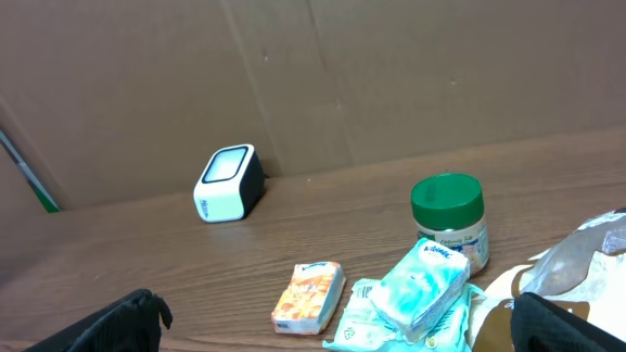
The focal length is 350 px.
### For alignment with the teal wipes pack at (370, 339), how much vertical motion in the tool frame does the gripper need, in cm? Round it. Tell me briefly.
It's 16 cm down.

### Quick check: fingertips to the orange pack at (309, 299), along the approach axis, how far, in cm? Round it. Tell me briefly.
18 cm or so.

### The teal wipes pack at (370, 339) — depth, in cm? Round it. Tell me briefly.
Approximately 28 cm.

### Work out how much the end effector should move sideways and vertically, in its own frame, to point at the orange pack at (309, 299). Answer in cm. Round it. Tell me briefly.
Move the gripper 3 cm left and 17 cm down.

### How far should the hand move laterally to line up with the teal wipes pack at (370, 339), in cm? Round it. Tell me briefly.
Just about 2 cm right.

